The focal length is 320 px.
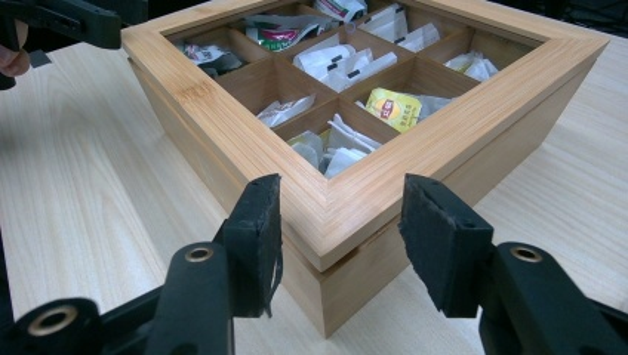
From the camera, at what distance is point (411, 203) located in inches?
3.50

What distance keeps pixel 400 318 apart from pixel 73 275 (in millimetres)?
204

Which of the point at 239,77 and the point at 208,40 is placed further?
the point at 208,40

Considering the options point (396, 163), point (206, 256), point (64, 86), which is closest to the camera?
point (206, 256)

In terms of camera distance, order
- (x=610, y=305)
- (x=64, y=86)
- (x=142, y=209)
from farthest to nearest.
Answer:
(x=64, y=86) → (x=142, y=209) → (x=610, y=305)

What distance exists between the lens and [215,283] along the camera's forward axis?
56 millimetres

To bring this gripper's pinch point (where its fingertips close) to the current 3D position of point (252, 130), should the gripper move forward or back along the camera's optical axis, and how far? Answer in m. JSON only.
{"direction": "forward", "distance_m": 0.027}

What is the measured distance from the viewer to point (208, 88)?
6.78 inches

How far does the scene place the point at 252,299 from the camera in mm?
71

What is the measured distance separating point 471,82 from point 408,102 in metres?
0.039

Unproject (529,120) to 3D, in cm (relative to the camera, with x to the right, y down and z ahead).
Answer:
(12.9, -3.4, 19.1)

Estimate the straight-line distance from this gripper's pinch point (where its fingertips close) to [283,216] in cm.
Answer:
2.1

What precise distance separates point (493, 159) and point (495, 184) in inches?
1.94

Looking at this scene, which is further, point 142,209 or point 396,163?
point 142,209

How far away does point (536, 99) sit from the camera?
0.164m

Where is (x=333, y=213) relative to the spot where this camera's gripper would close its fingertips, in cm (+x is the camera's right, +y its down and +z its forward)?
(-0.2, 0.6, 0.1)

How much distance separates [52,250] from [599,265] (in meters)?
0.348

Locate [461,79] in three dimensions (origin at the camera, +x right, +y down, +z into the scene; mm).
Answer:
(91, -60, 197)

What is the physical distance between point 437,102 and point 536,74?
0.171ft

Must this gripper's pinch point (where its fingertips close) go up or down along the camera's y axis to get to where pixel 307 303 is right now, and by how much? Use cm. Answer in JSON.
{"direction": "down", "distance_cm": 5.7}

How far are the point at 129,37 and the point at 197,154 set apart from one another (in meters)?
0.098

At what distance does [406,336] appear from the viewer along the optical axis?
0.170 m

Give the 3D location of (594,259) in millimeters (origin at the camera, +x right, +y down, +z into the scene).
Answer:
(169, 50, 192)

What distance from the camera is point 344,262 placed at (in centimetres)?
12.4

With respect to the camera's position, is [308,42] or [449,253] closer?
[449,253]

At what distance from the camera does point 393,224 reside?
12.6cm

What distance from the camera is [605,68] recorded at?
0.326 meters
